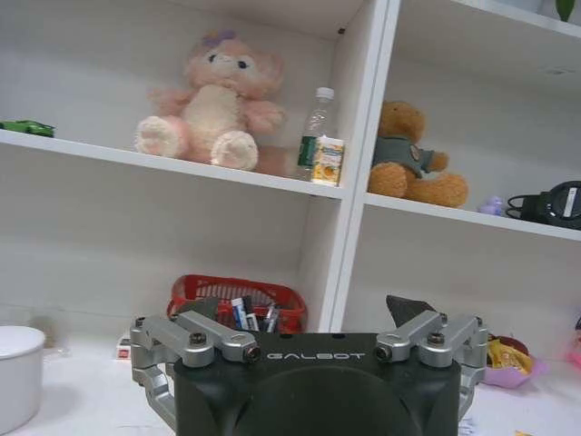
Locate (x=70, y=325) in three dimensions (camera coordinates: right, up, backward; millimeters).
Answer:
(-418, -203, -684)

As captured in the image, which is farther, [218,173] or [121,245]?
[121,245]

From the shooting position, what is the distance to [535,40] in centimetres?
63.8

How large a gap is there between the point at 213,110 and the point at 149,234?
30.9 centimetres

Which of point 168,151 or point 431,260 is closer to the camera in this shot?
point 168,151

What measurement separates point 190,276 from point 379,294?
443mm

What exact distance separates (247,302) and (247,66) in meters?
0.425

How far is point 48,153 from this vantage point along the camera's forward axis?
71.3cm

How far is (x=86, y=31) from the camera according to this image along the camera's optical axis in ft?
2.301

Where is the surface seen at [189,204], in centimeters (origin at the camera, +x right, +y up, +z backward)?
(-20.8, 3.4, -76.6)

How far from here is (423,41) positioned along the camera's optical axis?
0.706 m

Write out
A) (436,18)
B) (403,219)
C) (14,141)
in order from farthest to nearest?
(403,219) > (436,18) > (14,141)

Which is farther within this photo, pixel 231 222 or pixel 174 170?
pixel 231 222

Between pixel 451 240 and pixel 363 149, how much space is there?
442 mm

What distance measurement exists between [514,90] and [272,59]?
1.955 feet

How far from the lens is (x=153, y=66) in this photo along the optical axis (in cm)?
72.6

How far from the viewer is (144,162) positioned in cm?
52.0

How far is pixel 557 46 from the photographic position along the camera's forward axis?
0.648m

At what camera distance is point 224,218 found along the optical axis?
2.560 ft

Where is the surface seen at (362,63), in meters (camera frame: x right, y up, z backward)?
(0.123, 0.255, -0.574)

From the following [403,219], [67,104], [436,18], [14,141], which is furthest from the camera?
[403,219]

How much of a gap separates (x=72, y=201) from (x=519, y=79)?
1016 millimetres

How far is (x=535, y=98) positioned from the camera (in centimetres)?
86.0
